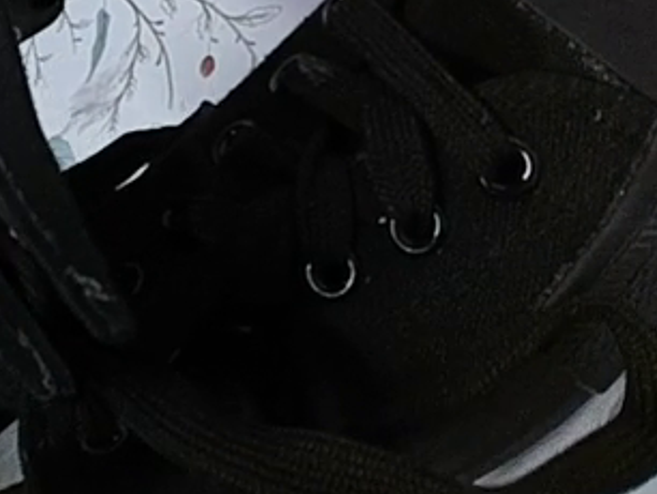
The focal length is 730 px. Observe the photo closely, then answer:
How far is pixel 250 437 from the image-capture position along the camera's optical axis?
9.3 cm

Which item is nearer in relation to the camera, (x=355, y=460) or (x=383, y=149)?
(x=355, y=460)

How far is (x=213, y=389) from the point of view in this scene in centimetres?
11.7

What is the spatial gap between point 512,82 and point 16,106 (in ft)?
0.237

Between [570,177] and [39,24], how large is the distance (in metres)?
0.114

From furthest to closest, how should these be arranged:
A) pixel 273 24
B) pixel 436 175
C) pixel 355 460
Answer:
pixel 273 24, pixel 436 175, pixel 355 460

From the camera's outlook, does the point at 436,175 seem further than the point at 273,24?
No

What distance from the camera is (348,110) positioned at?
11.6 centimetres

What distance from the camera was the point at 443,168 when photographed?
111mm

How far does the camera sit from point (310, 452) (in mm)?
90

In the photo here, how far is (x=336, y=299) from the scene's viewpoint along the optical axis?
11.7 centimetres

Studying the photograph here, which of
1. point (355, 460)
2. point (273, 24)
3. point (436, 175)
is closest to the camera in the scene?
point (355, 460)

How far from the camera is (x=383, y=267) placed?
114mm

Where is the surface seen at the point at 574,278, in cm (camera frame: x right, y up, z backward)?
(3.6, -0.5, -10.3)

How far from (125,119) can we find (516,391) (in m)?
0.160

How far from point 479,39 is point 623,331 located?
0.050 metres

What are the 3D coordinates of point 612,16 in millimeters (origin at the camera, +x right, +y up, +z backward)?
(44, 34, -102)

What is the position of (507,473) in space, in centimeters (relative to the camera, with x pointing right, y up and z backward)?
(3.3, -4.1, -12.7)

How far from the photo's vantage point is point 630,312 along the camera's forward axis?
105 millimetres

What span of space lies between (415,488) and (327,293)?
4.0cm

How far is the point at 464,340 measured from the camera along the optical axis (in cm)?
10.8

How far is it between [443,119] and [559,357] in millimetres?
40

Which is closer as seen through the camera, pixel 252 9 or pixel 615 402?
pixel 615 402
